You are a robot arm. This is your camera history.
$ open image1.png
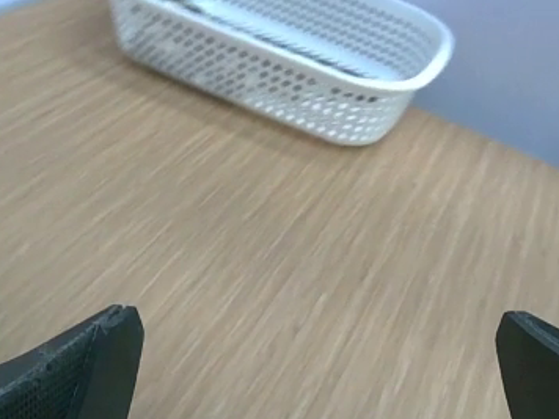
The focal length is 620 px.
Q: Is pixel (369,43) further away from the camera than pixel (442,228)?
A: Yes.
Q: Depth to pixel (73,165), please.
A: 52.5 cm.
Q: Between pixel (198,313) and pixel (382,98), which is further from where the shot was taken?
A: Pixel (382,98).
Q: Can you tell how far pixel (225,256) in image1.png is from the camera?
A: 47.4 cm.
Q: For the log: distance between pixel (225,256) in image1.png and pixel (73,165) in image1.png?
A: 15.5 cm.
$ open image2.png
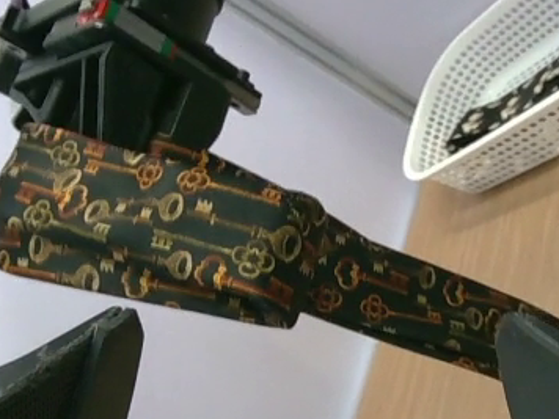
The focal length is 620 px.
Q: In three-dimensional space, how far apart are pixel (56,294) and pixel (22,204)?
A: 51.2 cm.
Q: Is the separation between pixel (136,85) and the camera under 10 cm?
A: No.
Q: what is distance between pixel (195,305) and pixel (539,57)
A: 70.0 cm.
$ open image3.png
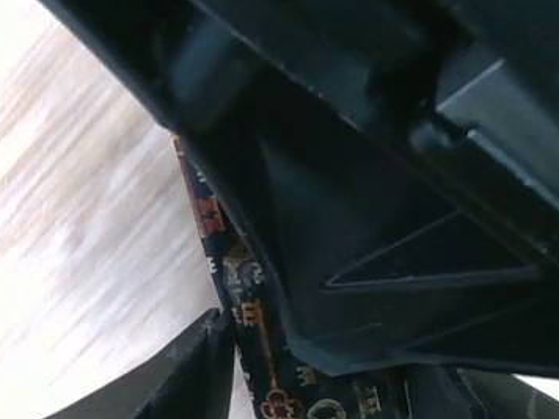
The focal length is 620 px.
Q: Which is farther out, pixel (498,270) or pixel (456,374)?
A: Pixel (456,374).
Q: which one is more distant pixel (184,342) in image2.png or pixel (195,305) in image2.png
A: Pixel (184,342) in image2.png.
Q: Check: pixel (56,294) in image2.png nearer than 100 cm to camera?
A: Yes.
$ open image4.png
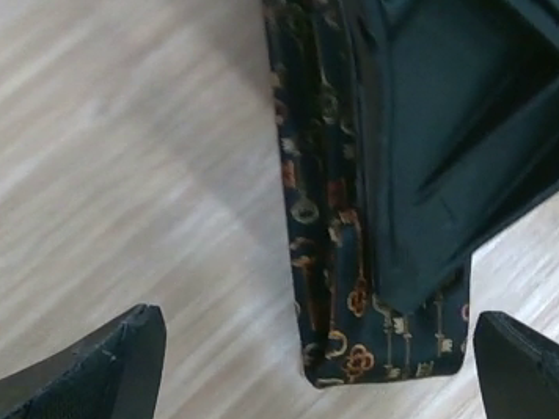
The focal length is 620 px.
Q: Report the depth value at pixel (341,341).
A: 17.8 cm.
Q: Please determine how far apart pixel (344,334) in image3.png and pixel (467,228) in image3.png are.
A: 4.0 cm.
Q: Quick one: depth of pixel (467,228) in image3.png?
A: 7.5 cm.
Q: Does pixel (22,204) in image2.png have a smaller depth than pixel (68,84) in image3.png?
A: No.
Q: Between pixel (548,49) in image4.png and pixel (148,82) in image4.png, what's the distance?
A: 12.6 cm.
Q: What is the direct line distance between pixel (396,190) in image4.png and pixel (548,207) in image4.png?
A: 9.1 cm.
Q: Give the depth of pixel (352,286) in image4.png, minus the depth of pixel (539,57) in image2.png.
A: -58.7 cm.
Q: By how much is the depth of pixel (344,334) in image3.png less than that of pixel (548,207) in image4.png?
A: 10.6 cm.
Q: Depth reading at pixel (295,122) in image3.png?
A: 7.4 cm.
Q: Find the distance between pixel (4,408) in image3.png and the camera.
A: 16.2 cm.
